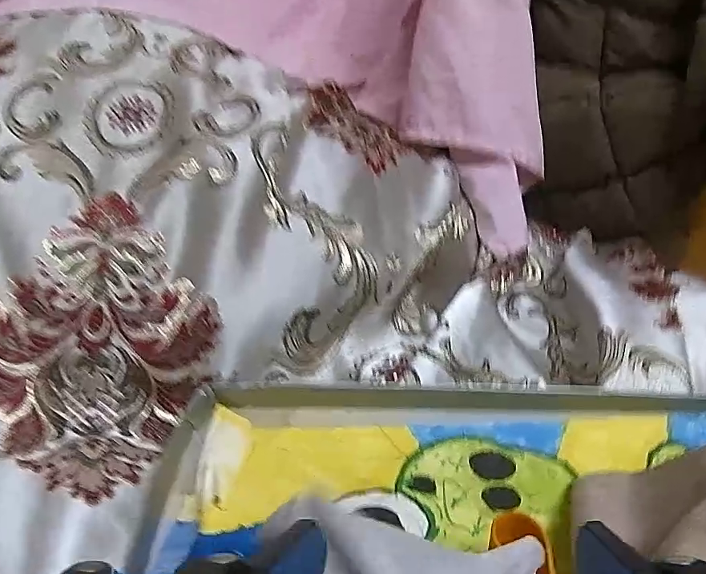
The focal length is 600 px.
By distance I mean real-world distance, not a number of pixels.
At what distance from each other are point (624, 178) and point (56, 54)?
0.505 m

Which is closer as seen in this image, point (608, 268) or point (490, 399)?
point (490, 399)

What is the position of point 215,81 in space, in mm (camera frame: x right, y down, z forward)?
(-110, -160, 438)

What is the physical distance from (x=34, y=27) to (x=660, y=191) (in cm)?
58.1

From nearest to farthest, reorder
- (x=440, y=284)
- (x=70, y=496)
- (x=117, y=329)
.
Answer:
(x=70, y=496), (x=117, y=329), (x=440, y=284)

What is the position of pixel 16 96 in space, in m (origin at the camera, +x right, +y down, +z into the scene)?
(-0.243, -0.144, 0.366)

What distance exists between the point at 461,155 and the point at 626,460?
1.056 ft

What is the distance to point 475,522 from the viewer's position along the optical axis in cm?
26.7

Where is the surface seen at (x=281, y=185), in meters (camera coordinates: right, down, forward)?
(-0.047, -0.066, 0.386)

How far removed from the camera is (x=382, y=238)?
0.407 m

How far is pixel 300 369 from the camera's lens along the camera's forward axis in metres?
0.361

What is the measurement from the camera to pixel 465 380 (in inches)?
14.36

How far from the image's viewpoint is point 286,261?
36.6 centimetres

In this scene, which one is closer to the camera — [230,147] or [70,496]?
[70,496]

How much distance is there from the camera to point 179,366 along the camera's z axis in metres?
0.336

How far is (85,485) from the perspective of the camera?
274mm

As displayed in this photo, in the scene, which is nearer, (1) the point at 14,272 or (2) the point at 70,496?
(2) the point at 70,496

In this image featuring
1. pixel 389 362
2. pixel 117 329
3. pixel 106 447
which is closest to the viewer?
pixel 106 447

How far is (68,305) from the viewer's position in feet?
1.050

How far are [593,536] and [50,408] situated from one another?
0.298 m

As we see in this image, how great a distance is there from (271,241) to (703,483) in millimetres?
274

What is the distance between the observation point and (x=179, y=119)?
393 millimetres

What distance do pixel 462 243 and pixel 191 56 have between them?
0.267m
